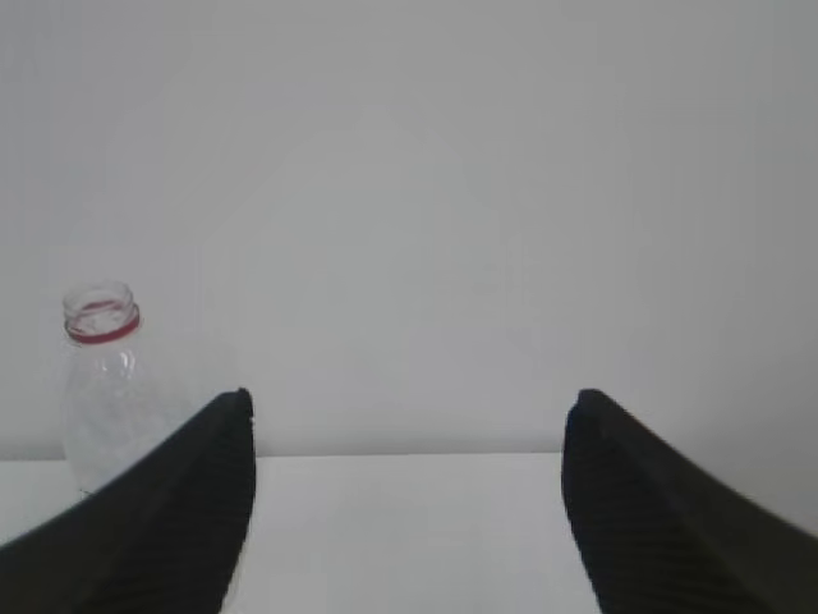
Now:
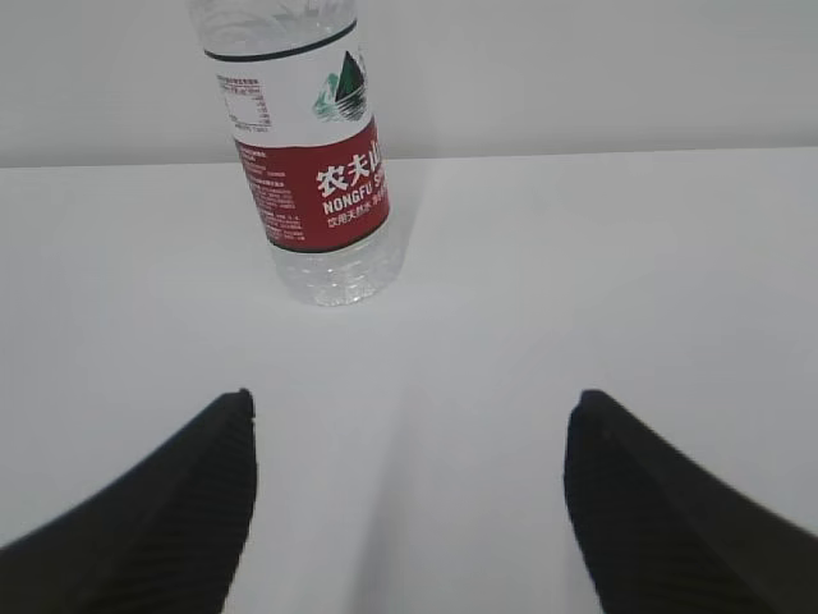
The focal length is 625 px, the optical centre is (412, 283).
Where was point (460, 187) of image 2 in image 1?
[290, 495]
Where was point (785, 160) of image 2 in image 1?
[530, 473]
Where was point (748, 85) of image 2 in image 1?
[503, 413]
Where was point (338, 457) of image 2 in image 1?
out of view
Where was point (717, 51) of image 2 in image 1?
[480, 393]
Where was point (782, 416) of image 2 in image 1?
out of view
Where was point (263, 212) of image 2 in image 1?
hidden
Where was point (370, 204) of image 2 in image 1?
hidden
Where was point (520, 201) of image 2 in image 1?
[339, 514]
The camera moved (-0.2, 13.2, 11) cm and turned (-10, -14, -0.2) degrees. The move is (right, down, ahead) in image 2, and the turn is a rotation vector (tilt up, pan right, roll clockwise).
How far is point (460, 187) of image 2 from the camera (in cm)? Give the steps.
In image 1: (290, 495)
Lens distortion: small
Without the rotation = (290, 495) rotated by (10, 14, 0.2) degrees = (446, 376)
Disparity in y = 376 - 187 = 189 px
Pixels from centre = 376 - 283 = 93 px
Depth = (focal length · move down - pixels from centre · move ahead) / disparity = (625 · 13.2 - 93 · 11) / 189 = (8250 - 1023) / 189 = 7227 / 189 = 38.2 cm
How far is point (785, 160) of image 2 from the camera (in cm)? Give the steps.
In image 1: (530, 473)
Lens distortion: small
Without the rotation = (530, 473) rotated by (10, 14, 0.2) degrees = (691, 369)
Disparity in y = 369 - 160 = 209 px
Pixels from centre = 369 - 283 = 86 px
Depth = (focal length · move down - pixels from centre · move ahead) / disparity = (625 · 13.2 - 86 · 11) / 209 = (8250 - 946) / 209 = 7304 / 209 = 34.9 cm
